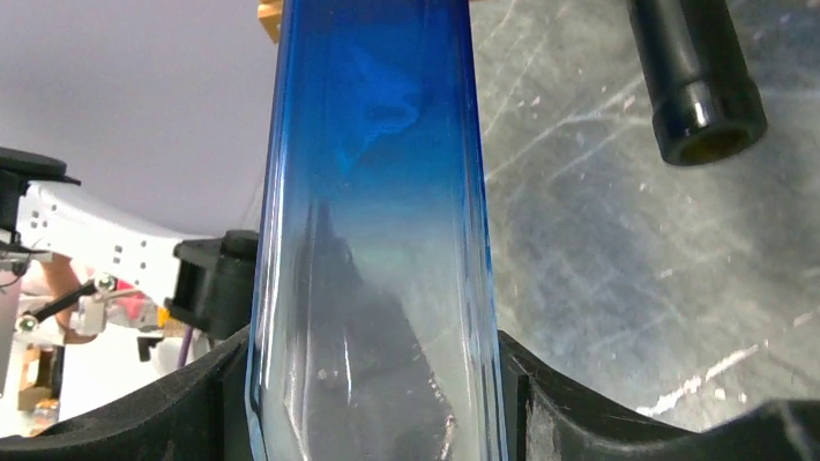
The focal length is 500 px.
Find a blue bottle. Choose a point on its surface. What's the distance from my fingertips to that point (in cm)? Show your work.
Where the fingertips would meet: pixel (383, 337), depth ≈ 14.9 cm
Blue bottle: pixel (374, 400), depth ≈ 11.2 cm
Forward = object depth - fingertip depth = 11.2 - 14.9 = -3.7 cm
Right of the fingertips ≈ -0.1 cm
Down from the fingertips ≈ 1.0 cm
Straight-line distance = √(forward² + right² + down²) = √((-3.7)² + (-0.1)² + 1.0²) = 3.8 cm
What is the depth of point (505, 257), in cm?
33.0
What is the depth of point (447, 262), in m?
0.124
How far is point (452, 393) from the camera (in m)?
0.112
